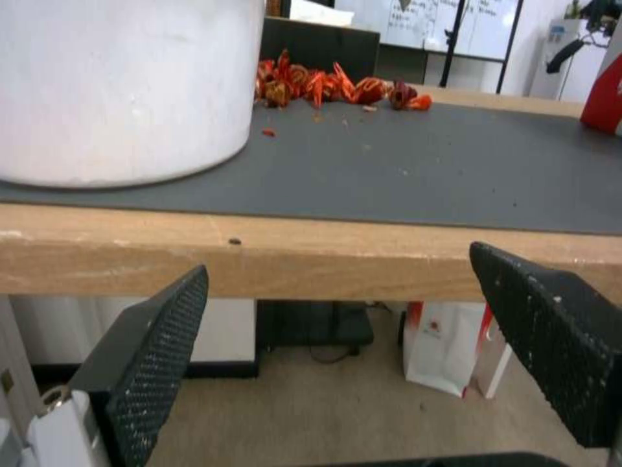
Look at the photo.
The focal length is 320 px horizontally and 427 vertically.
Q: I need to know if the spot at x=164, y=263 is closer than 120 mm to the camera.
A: Nope
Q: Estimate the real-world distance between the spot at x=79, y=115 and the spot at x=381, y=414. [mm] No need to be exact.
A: Roughly 1058 mm
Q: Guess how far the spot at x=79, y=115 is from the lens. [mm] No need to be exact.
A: Roughly 152 mm
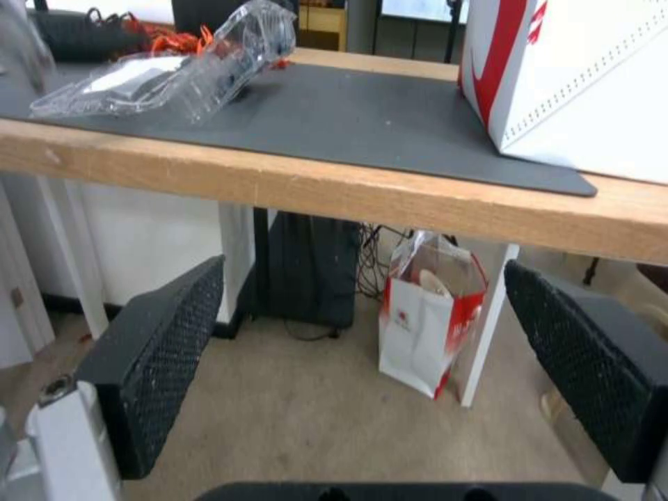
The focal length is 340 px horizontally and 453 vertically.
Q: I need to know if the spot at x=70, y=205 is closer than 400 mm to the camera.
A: Nope
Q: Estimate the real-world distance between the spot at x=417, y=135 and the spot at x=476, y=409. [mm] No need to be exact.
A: Roughly 962 mm
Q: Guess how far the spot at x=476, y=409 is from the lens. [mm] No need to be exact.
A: Roughly 1098 mm
